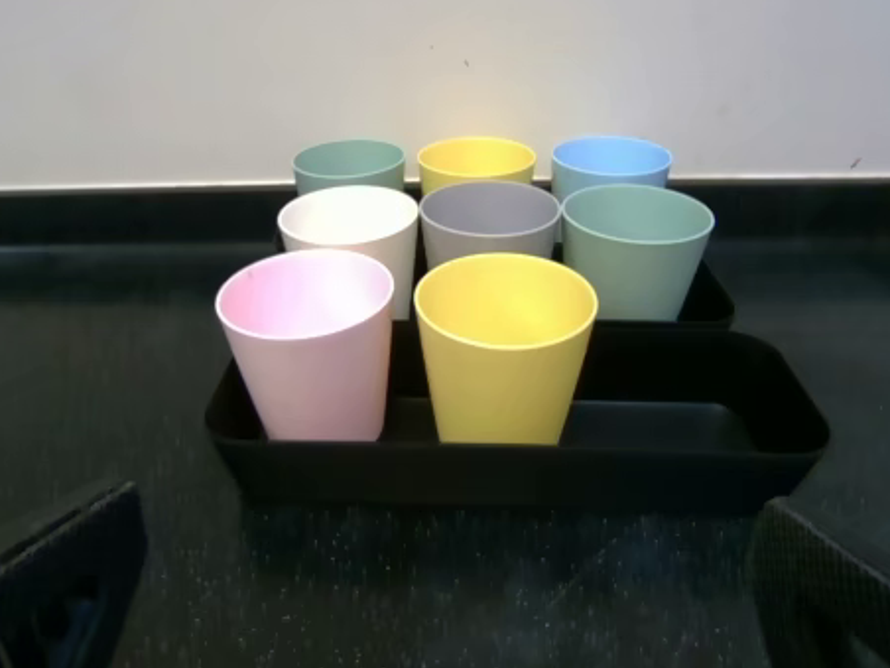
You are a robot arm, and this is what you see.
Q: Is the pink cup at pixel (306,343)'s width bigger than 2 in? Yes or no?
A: Yes.
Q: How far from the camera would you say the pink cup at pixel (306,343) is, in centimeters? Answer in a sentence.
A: Seen from the camera, the pink cup at pixel (306,343) lies at a depth of 24.2 cm.
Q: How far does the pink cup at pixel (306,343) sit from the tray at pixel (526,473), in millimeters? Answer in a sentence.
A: A string stretched from the tray at pixel (526,473) to the pink cup at pixel (306,343) would measure 104 mm.
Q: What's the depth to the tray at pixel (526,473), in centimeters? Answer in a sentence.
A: Measured from the camera, the tray at pixel (526,473) is 26.2 cm away.
